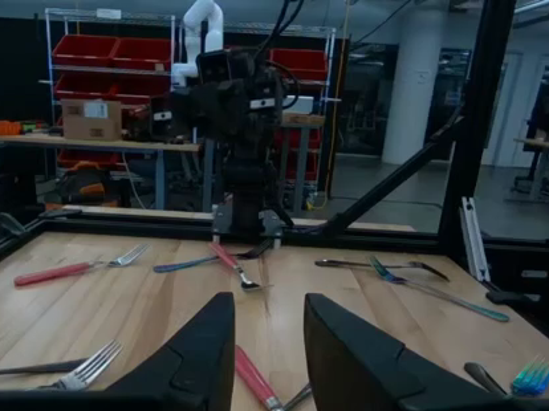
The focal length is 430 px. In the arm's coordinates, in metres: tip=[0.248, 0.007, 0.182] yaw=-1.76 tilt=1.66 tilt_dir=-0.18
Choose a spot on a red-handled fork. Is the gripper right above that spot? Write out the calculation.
Red-handled fork: pixel (256, 381)
Going straight down, the gripper lands: below the image
Offset right in the image ≈ 0.016 m
Offset up in the image ≈ 0.243 m
Image right, in the arm's axes = (cos(yaw), sin(yaw)) = (cos(-1.76), sin(-1.76)) = (-0.188, -0.982)
Image up, in the arm's axes = (-sin(yaw), cos(yaw)) = (0.982, -0.188)
Move = offset right · image right + offset up · image up = 0.016 · (-0.188, -0.982) + 0.243 · (0.982, -0.188) = (0.236, -0.061) m
Goal = tip + move = (0.248, 0.007) + (0.236, -0.061) = (0.484, -0.054) m
Length of the move = √(0.236² + (-0.061)²) = 0.244 m
Lined up (within 0.02 m)? 0.244 ≥ 0.02, so no
